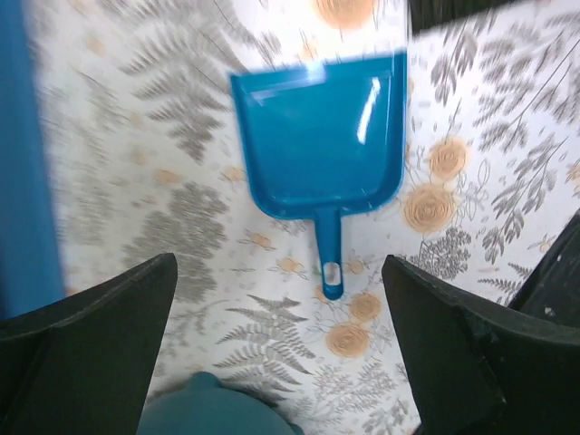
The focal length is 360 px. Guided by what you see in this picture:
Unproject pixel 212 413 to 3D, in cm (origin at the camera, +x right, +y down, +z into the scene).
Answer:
(-6.2, 17.0, 31.0)

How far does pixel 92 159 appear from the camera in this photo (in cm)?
29.8

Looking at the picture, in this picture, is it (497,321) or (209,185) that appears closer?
(497,321)

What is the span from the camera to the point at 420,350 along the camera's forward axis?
0.361 feet

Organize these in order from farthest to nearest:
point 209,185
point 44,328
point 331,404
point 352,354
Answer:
point 331,404, point 352,354, point 209,185, point 44,328

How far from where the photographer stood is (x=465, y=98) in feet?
0.847

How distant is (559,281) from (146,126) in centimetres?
37.4

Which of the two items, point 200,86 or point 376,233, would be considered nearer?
point 200,86

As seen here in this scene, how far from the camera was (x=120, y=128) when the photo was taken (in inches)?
11.31

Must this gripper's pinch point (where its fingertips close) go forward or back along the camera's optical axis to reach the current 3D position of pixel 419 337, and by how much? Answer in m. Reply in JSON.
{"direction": "back", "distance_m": 0.038}

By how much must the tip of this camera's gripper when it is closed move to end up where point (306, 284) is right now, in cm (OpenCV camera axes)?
(2.3, 3.9, 17.4)

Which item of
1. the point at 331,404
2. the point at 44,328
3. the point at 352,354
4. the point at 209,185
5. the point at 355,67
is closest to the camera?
the point at 44,328

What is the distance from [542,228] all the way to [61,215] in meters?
0.415

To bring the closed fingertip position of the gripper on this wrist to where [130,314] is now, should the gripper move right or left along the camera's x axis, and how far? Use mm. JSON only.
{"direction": "left", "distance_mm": 44}

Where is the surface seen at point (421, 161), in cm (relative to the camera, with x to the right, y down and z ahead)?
(10.9, -4.6, 27.7)

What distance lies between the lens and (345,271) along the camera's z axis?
12.43 inches

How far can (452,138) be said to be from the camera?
269mm

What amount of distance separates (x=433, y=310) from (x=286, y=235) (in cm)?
21.2

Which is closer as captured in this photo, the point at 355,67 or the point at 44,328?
the point at 44,328

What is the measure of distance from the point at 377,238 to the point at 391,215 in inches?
0.92

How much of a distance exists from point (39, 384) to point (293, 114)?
0.240m

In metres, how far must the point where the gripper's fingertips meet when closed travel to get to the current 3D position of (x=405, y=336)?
0.056

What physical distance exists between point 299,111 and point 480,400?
0.231m

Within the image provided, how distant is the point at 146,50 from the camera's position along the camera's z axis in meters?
0.265

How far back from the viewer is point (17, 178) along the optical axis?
300 millimetres

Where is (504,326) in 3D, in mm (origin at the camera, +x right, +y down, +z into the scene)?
(47, 23, 75)

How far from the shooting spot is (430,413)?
0.103m
